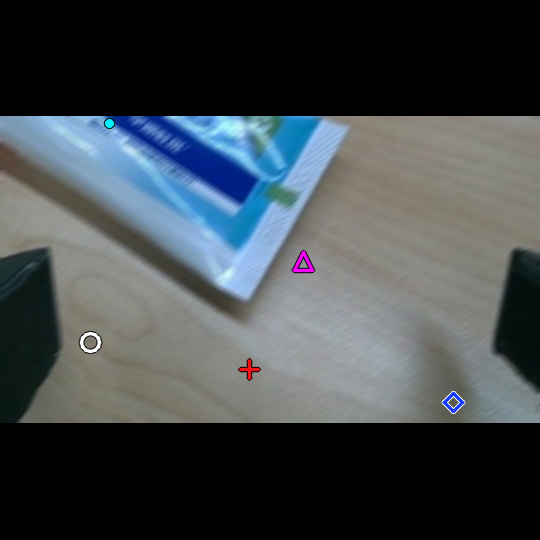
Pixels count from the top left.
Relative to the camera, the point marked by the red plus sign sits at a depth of 0.114 meters.
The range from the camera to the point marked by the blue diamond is 0.113 meters.
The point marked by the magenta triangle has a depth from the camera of 0.125 meters.
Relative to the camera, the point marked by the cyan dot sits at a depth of 0.113 meters.
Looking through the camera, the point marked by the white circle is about 0.114 meters away.
